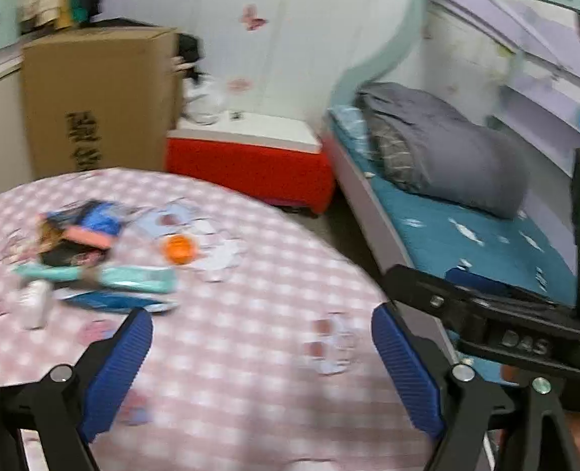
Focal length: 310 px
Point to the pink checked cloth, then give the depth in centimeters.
(237, 393), 20.4 cm
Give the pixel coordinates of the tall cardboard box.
(97, 101)
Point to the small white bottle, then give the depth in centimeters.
(34, 303), 18.1 cm
